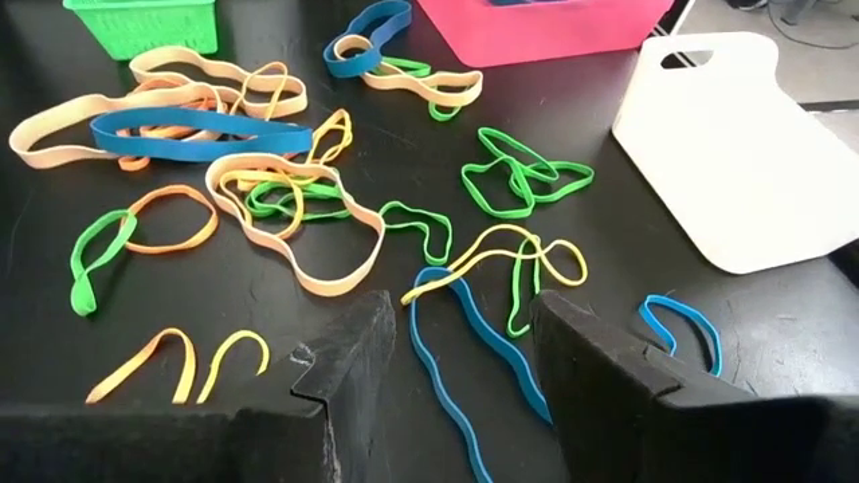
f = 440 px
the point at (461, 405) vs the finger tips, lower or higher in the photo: lower
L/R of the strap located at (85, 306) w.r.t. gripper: left
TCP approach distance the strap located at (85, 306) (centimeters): 12.4
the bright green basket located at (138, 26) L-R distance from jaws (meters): left: 0.259
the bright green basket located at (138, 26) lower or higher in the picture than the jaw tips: higher
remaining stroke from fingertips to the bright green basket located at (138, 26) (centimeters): 31.5
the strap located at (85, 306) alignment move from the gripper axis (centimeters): left: 20.8, down: 6.9
